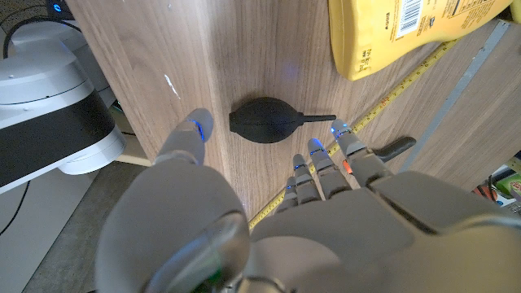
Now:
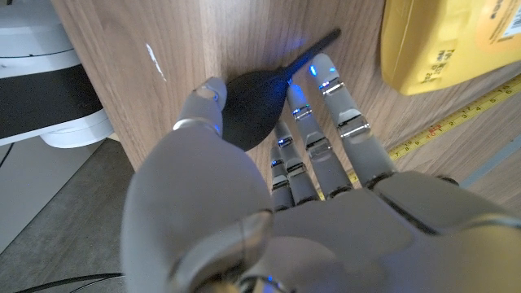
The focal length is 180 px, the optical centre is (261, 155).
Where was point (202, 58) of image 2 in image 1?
[206, 77]
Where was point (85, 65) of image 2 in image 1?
[118, 97]
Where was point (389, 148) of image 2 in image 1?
[357, 121]
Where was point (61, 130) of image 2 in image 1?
[77, 158]
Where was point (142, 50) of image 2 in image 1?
[162, 79]
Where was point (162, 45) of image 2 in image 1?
[176, 74]
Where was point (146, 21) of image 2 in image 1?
[164, 59]
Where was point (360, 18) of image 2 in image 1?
[314, 32]
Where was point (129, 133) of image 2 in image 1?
[153, 145]
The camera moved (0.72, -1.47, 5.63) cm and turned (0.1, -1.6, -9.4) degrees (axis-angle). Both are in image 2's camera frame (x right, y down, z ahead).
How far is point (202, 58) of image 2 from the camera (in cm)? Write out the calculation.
Same point in image 1: (206, 77)
Lens distortion: small, but non-square pixels can throw off triangulation
Depth by eye ≈ 15.5 cm
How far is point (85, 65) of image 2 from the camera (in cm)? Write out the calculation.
Same point in image 1: (118, 97)
Lens distortion: small, but non-square pixels can throw off triangulation
Depth by eye ≈ 15.9 cm
